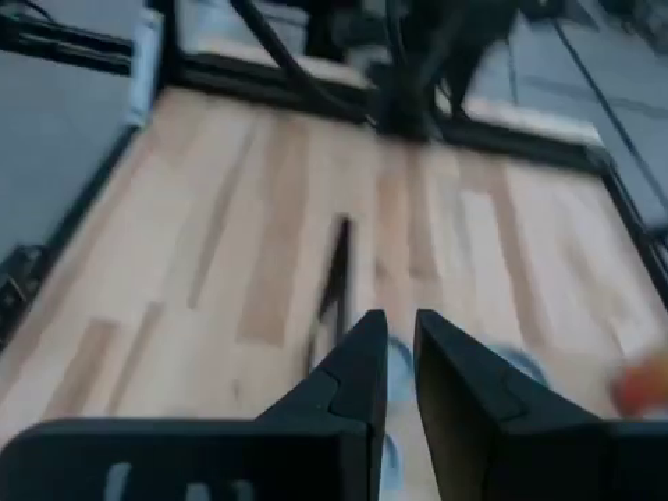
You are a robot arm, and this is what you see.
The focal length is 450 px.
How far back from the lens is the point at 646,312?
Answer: Approximately 56.6 cm.
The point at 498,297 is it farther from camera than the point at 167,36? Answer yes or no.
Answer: No
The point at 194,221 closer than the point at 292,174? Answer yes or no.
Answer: Yes
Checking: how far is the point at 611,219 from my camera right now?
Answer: I'd say 68.8 cm.
